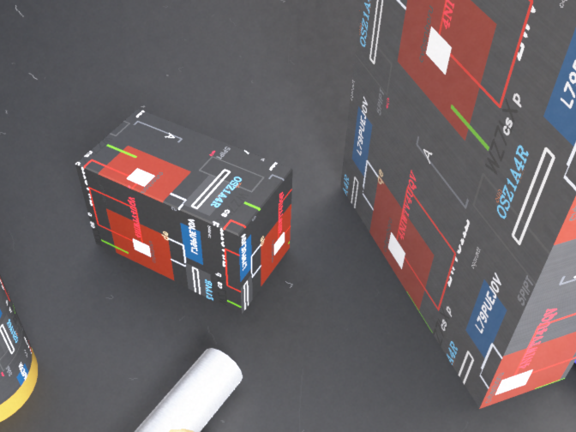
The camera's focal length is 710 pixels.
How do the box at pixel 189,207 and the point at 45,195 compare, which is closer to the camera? the box at pixel 189,207
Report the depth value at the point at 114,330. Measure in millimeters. roughly 439 mm
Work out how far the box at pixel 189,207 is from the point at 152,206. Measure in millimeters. roughly 26 mm
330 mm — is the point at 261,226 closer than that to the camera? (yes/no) no
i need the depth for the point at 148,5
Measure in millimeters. roughly 703 mm
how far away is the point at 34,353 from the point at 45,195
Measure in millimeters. roughly 137 mm
